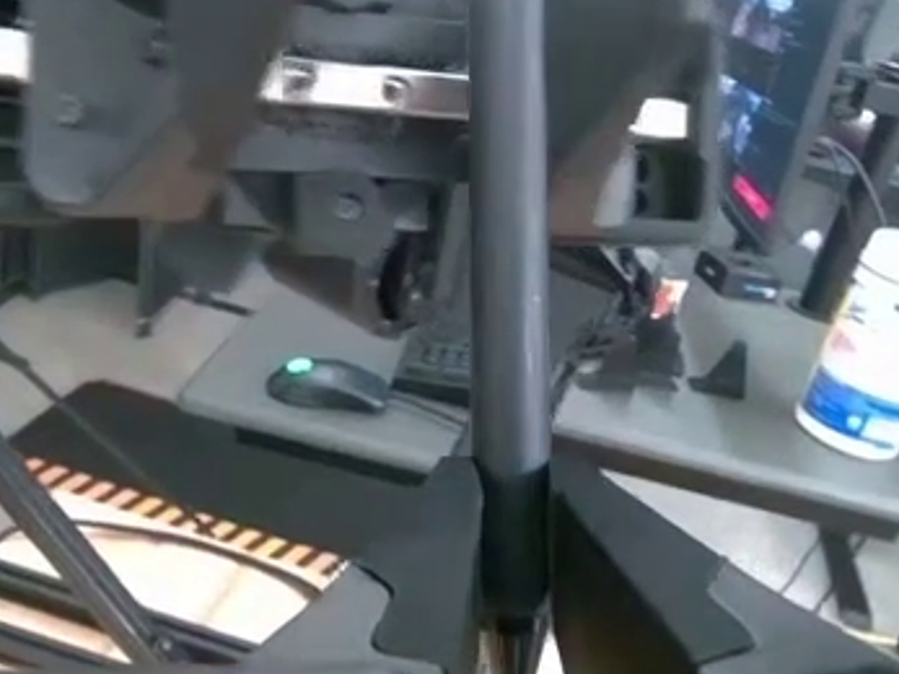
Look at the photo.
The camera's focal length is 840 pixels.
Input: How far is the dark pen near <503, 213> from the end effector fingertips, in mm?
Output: Roughly 35 mm.
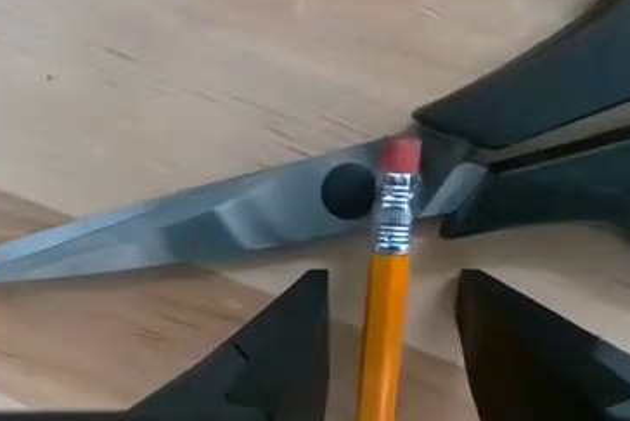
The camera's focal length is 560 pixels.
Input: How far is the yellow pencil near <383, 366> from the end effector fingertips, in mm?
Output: Roughly 16 mm.
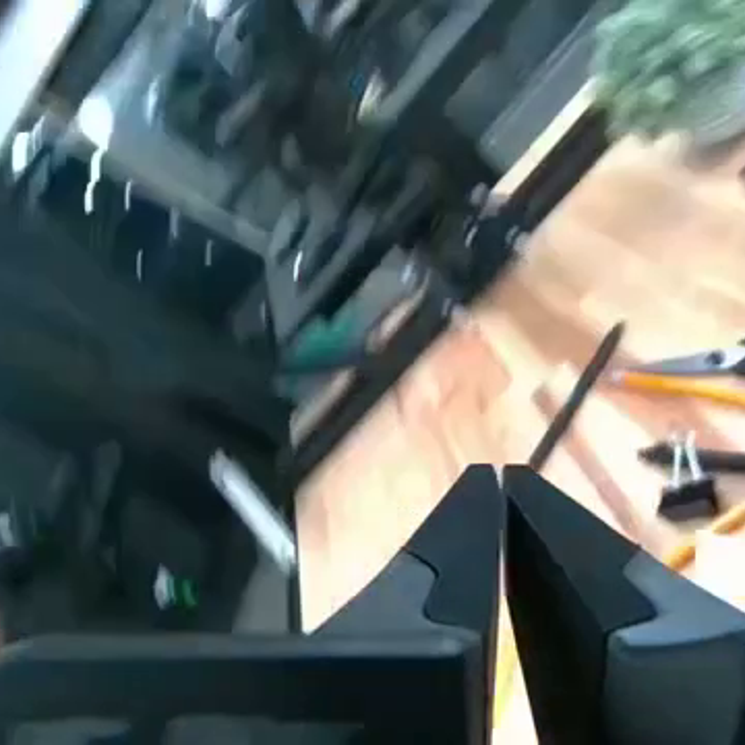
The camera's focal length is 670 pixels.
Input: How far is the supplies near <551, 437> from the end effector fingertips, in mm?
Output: Roughly 414 mm.
